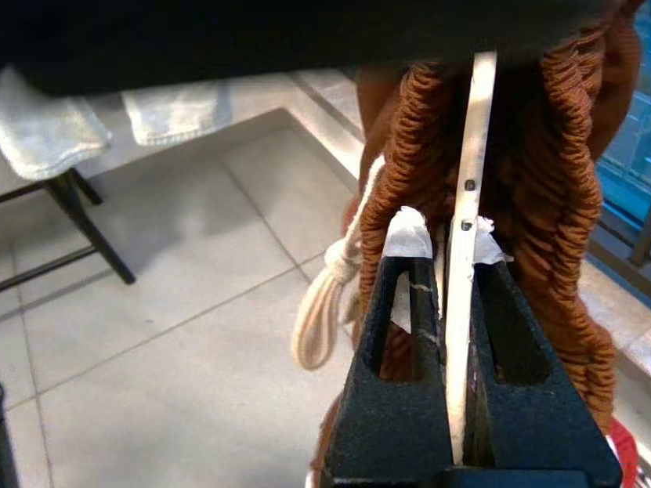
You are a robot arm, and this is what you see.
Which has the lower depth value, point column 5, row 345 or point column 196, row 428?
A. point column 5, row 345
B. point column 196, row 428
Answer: B.
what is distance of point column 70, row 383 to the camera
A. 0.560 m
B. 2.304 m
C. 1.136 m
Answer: C.
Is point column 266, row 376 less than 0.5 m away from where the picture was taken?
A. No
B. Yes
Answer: A.
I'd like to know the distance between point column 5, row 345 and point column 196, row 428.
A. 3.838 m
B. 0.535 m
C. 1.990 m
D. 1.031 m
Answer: B.
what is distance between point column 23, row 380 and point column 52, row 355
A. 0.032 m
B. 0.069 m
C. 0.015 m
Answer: B.
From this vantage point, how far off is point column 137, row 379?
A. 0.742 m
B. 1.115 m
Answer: B.
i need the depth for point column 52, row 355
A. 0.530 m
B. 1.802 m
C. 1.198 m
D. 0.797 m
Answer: C.
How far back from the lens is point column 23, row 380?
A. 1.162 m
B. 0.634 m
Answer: A.
